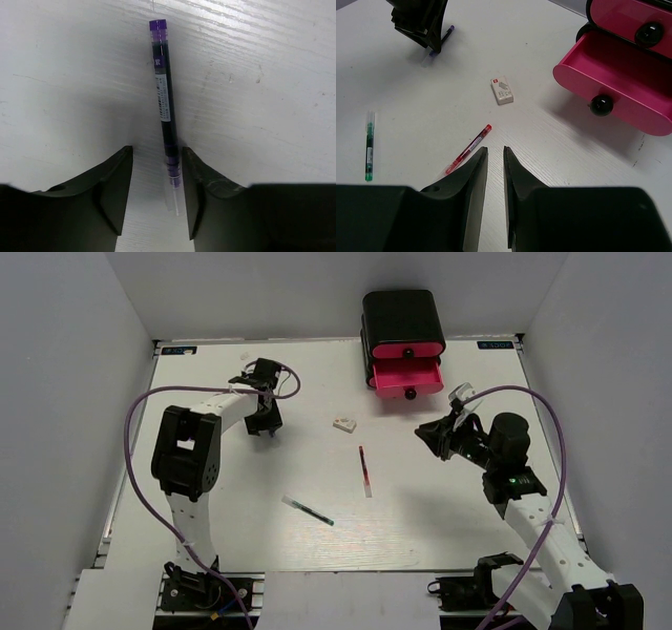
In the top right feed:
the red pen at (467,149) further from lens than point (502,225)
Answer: yes
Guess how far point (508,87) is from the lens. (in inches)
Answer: about 15.7 inches
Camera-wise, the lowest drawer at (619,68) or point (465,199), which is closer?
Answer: point (465,199)
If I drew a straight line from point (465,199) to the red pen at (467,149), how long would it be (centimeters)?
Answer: about 29.3 centimeters
